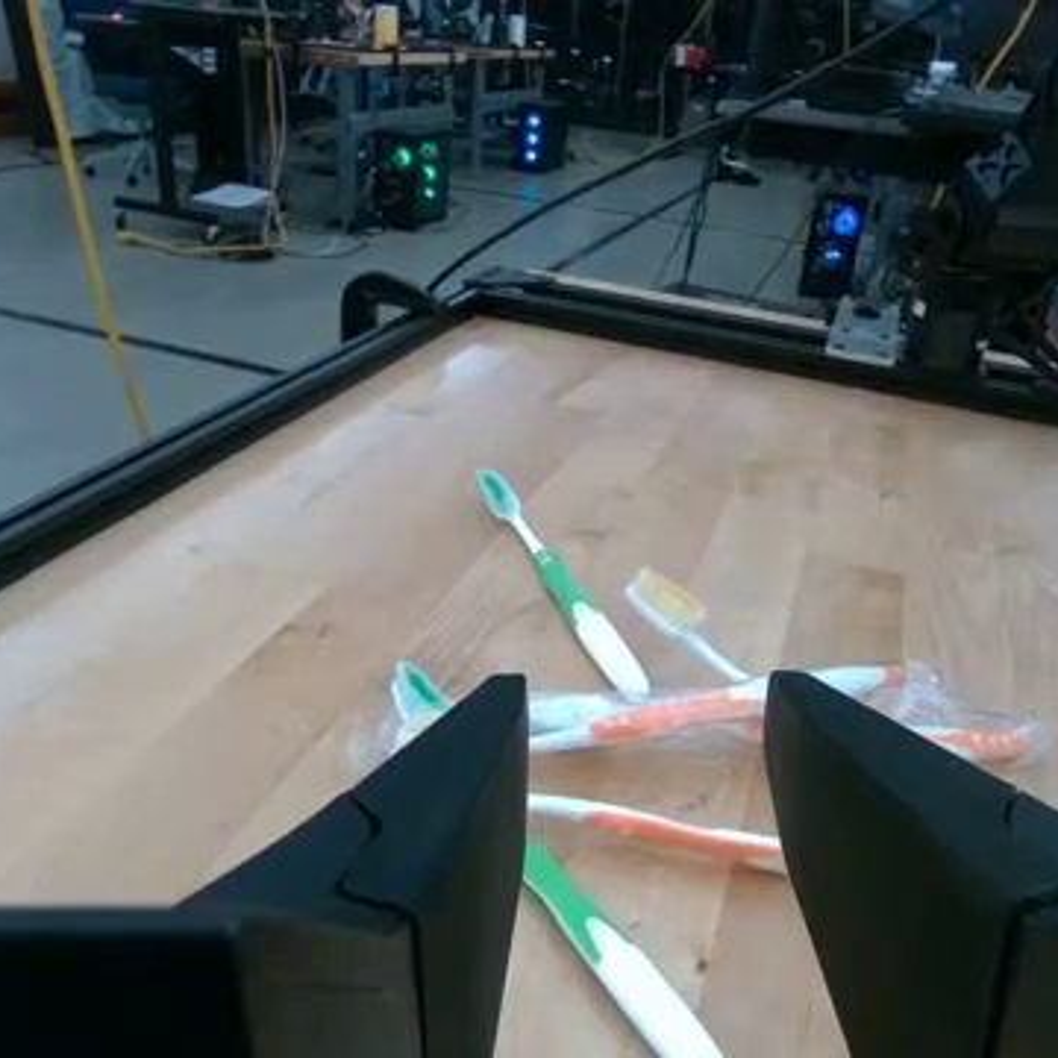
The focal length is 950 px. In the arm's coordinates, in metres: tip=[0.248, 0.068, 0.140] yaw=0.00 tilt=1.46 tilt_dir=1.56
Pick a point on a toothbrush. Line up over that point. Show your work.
Toothbrush: pixel (601, 642)
Going straight down, the gripper lands: below the image
Offset right in the image ≈ 0.018 m
Offset up in the image ≈ 0.234 m
Image right, in the arm's axes = (cos(yaw), sin(yaw)) = (cos(0.00), sin(0.00)) = (1.000, 0.000)
Image up, in the arm's axes = (-sin(yaw), cos(yaw)) = (0.000, 1.000)
Move = offset right × image right + offset up × image up = 0.018 × (1.000, 0.000) + 0.234 × (0.000, 1.000) = (0.018, 0.234) m
New position = tip + move = (0.248, 0.068) + (0.018, 0.234) = (0.266, 0.302) m
Distance to move = √(0.018² + 0.234²) = 0.235 m
Lined up before moving (within 0.02 m)? 0.235 ≥ 0.02, so no
